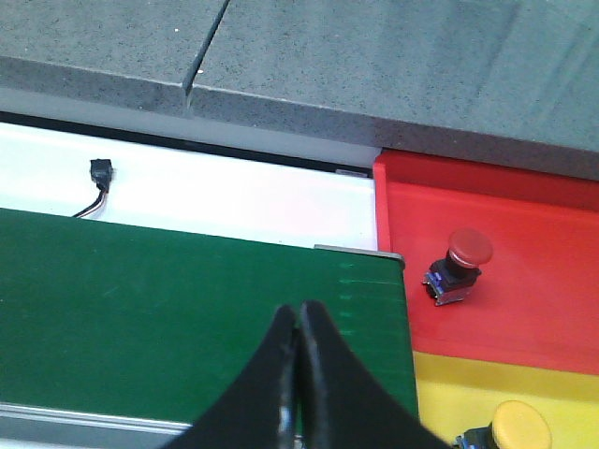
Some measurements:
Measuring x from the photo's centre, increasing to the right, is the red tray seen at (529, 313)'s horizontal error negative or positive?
positive

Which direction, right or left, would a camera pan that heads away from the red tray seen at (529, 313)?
left

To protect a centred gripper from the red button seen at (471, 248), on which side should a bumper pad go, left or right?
right

